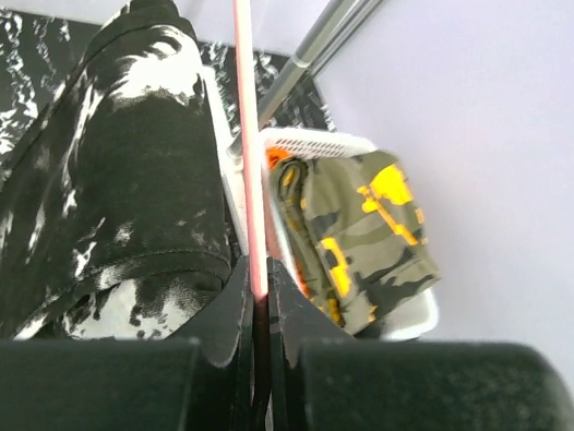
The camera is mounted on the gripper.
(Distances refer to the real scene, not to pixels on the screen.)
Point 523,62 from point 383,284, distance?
396 mm
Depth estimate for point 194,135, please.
208 mm
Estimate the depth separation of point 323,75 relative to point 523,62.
327 mm
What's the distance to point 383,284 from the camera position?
671 mm
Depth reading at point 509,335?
697 mm
